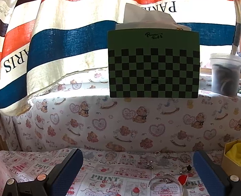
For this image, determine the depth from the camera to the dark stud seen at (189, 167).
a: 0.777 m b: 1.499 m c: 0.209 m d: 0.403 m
c

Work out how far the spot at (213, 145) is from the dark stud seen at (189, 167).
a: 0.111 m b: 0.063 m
a

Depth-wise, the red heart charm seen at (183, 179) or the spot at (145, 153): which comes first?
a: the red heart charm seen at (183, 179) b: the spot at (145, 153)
a

